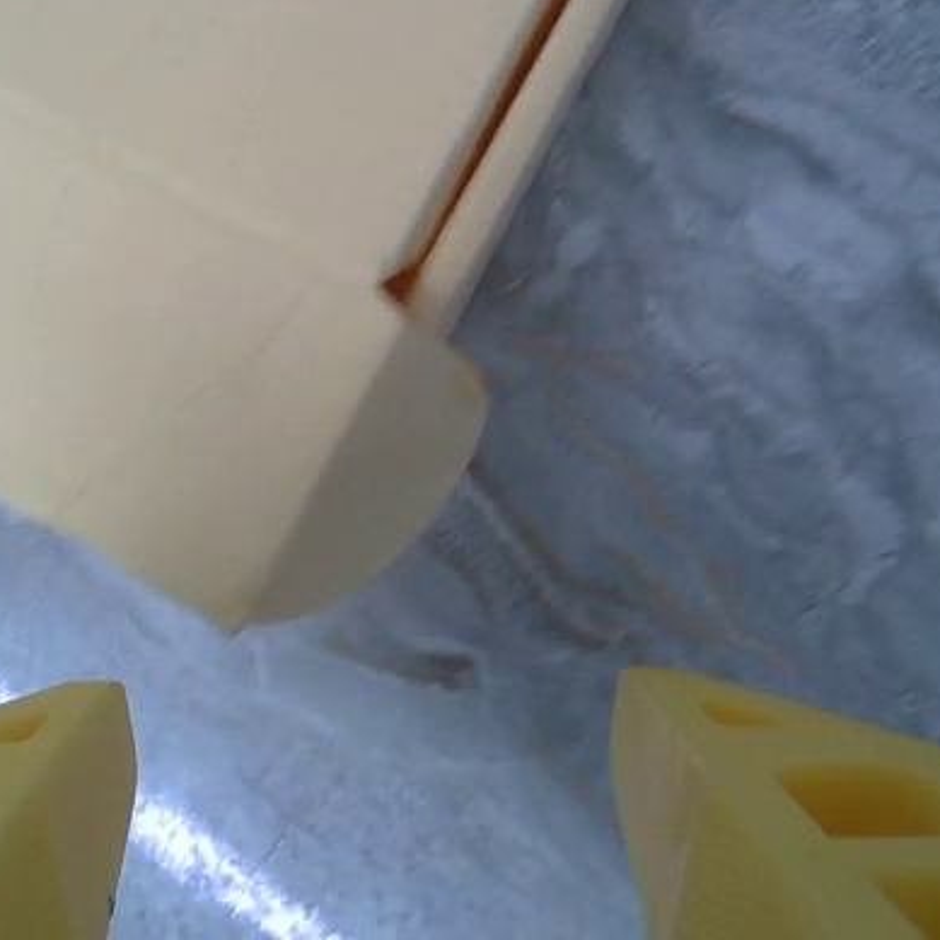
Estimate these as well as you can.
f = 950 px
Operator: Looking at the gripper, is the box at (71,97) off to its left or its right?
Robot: left
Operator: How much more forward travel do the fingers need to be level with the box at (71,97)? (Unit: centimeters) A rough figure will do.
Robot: about 4 cm
